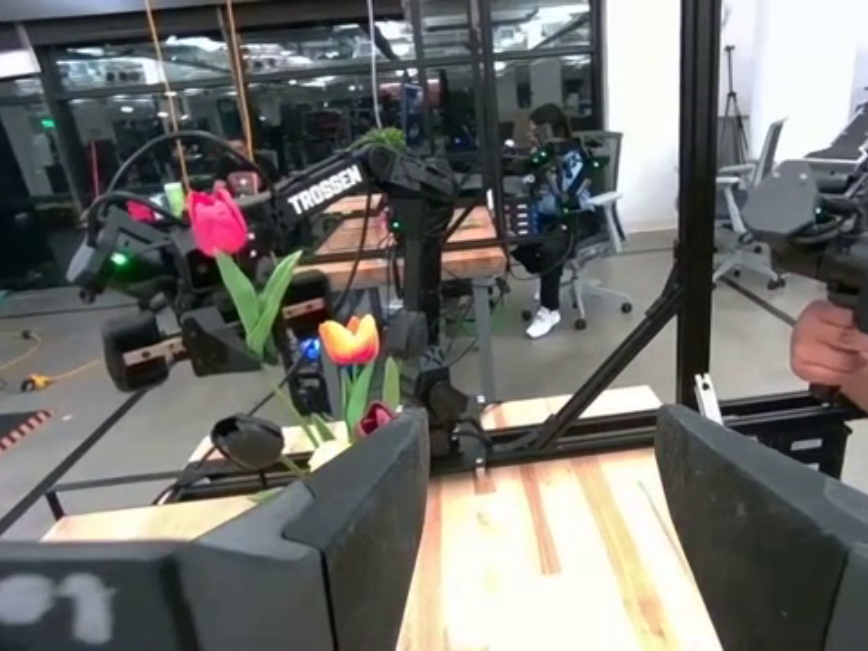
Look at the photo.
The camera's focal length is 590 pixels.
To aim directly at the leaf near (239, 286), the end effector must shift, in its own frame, down.
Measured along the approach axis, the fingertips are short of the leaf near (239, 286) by 14 inches.
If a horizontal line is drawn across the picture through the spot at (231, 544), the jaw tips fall above it.
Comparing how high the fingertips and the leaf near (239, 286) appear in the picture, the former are lower.
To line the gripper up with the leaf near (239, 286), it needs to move 9 inches to the left.
